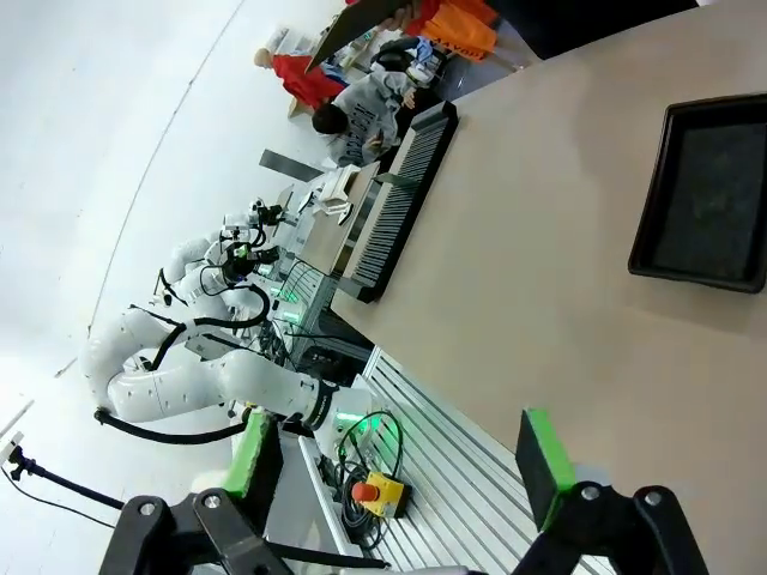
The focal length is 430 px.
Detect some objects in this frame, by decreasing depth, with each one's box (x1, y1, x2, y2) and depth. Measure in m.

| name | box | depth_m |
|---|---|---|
| orange bag | [421, 0, 497, 61] | 2.267 |
| black keyboard | [339, 102, 458, 303] | 0.948 |
| black plastic tray | [628, 95, 767, 293] | 0.298 |

